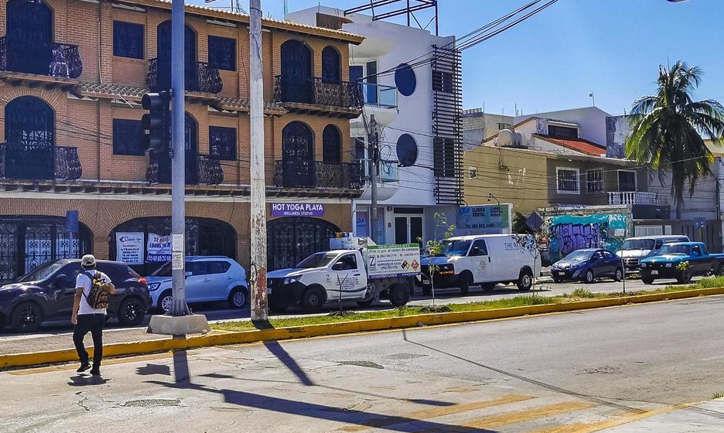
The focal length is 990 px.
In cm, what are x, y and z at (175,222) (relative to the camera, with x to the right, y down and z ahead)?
(-350, 11, 1868)

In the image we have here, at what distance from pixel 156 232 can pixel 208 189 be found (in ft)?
7.99

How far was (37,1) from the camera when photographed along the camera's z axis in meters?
32.2

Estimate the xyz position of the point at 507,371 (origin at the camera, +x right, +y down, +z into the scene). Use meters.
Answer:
(2.04, 2.18, 14.03)

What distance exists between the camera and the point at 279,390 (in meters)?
12.6

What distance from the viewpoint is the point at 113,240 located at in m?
33.7

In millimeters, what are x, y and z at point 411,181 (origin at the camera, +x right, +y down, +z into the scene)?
(2323, -1669, 46889)

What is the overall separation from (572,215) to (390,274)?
91.1 ft

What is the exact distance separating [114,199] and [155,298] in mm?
8971

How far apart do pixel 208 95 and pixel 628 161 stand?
3140 centimetres

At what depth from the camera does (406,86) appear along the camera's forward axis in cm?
4725

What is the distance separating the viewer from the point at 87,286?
45.7ft

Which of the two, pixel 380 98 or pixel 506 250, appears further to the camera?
pixel 380 98

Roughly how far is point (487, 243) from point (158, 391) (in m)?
22.5

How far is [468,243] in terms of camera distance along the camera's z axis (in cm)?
3383

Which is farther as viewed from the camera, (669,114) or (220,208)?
(669,114)

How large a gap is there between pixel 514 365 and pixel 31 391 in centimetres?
674

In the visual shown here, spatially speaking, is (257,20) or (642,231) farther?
(642,231)

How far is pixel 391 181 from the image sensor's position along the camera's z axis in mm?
43668

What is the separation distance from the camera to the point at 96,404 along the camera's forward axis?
451 inches

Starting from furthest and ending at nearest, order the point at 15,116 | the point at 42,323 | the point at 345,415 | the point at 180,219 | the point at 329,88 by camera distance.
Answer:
the point at 329,88 > the point at 15,116 > the point at 42,323 > the point at 180,219 > the point at 345,415

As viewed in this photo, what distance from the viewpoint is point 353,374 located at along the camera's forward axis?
45.7 ft

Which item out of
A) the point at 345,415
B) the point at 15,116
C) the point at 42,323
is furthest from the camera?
the point at 15,116
